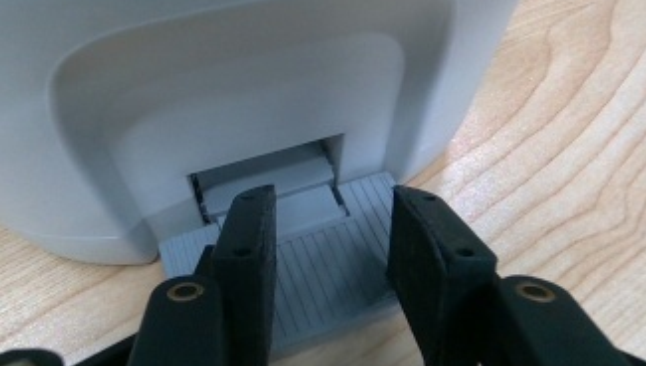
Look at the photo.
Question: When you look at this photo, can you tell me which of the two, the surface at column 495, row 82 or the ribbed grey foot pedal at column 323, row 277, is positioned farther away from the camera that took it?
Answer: Of the surface at column 495, row 82 and the ribbed grey foot pedal at column 323, row 277, the camera is farther from the surface at column 495, row 82.

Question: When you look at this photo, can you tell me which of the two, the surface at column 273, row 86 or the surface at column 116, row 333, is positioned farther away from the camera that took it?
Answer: Of the surface at column 273, row 86 and the surface at column 116, row 333, the camera is farther from the surface at column 116, row 333.

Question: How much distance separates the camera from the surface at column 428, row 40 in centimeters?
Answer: The z-distance from the camera to the surface at column 428, row 40 is 8.8 centimetres.

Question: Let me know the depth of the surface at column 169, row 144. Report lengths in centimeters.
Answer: The distance from the camera to the surface at column 169, row 144 is 8.8 centimetres.

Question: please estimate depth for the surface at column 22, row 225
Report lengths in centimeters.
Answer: The camera sees the surface at column 22, row 225 at a depth of 9.7 centimetres.

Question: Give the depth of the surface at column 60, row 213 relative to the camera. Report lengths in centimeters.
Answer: The distance from the camera to the surface at column 60, row 213 is 8.9 centimetres.

